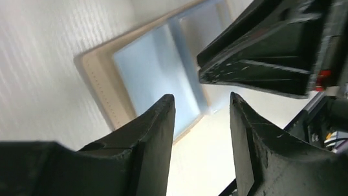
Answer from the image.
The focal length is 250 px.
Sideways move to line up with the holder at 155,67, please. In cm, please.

3.6 cm to the left

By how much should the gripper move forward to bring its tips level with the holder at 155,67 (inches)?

1.8 in

